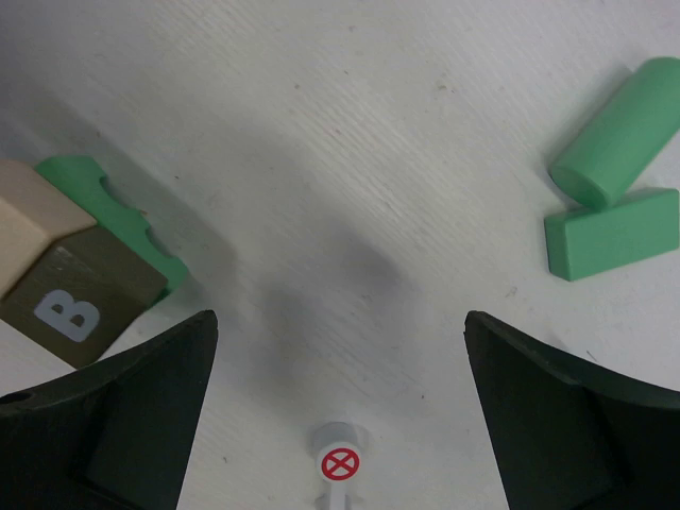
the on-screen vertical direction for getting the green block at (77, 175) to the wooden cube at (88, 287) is down
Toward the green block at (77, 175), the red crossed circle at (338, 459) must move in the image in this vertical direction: up.
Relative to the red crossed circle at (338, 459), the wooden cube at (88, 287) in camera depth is closer.
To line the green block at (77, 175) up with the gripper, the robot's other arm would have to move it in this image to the right.
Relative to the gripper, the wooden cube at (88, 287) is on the left.
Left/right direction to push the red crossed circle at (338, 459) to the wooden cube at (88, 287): left.
